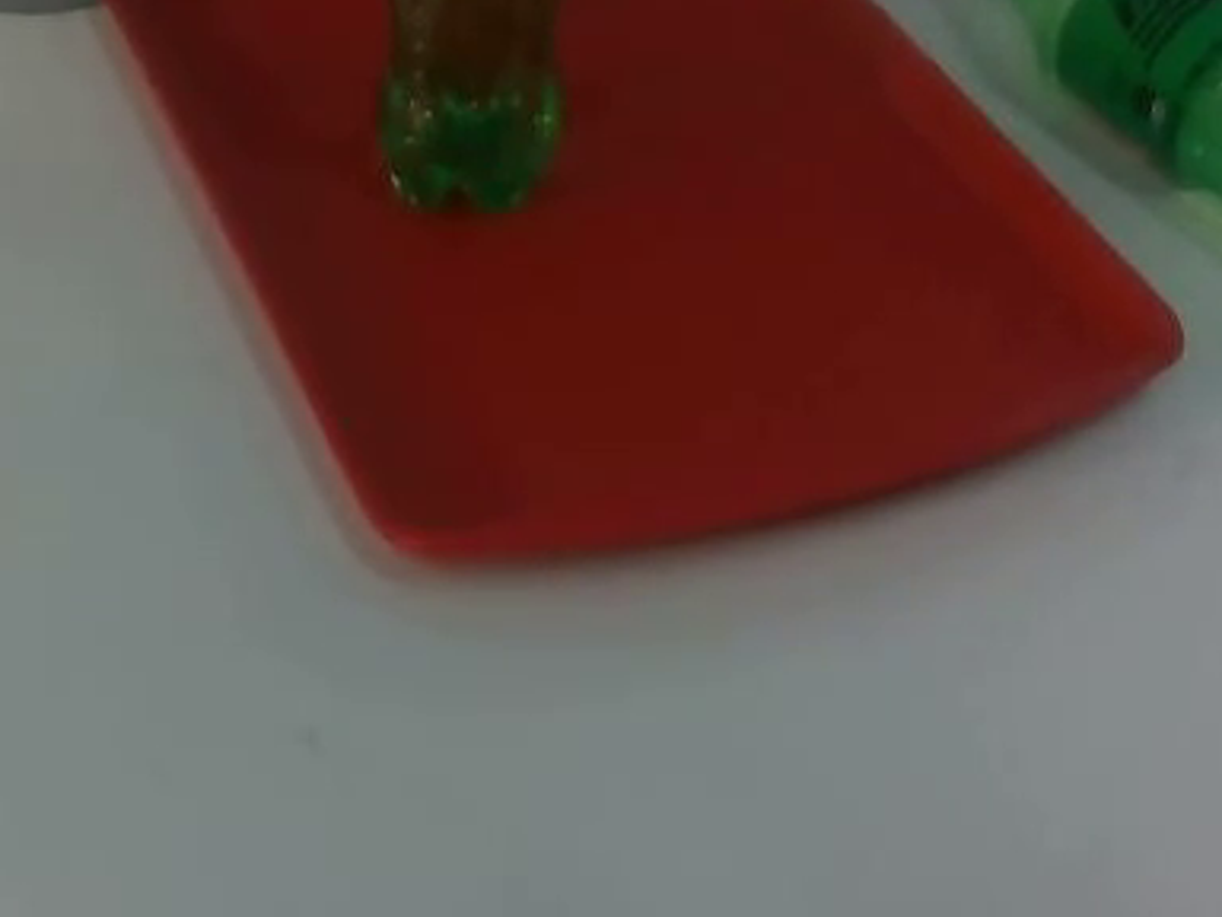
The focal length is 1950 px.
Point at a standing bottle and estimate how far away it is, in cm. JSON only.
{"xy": [469, 68], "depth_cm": 60.4}
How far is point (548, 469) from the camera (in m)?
0.56
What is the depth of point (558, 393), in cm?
58.6
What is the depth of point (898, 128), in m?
0.67
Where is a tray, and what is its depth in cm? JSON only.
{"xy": [739, 355], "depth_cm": 59.6}
